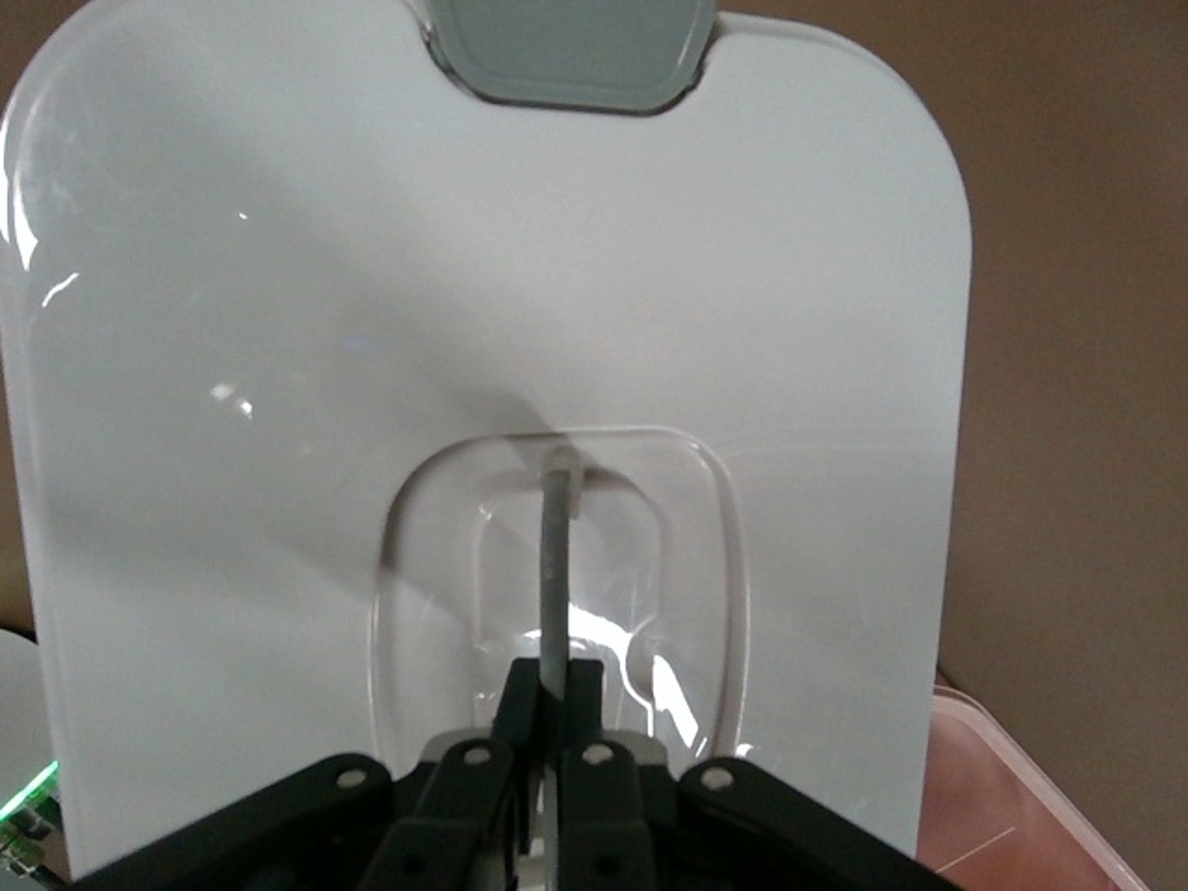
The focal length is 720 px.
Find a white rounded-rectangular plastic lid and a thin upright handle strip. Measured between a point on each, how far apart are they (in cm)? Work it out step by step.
White rounded-rectangular plastic lid: at (225, 372), depth ≈ 15.8 cm
Thin upright handle strip: at (554, 559), depth ≈ 15.9 cm
Offset across the image ≈ 8.4 cm
Depth offset = 15.9 - 15.8 = 0.1 cm
Distance = sqrt(offset across the image^2 + depth offset^2) = sqrt(8.4^2 + 0.1^2) = 8.4 cm
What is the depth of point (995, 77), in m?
0.437
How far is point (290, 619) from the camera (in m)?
0.173
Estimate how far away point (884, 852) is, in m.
0.094
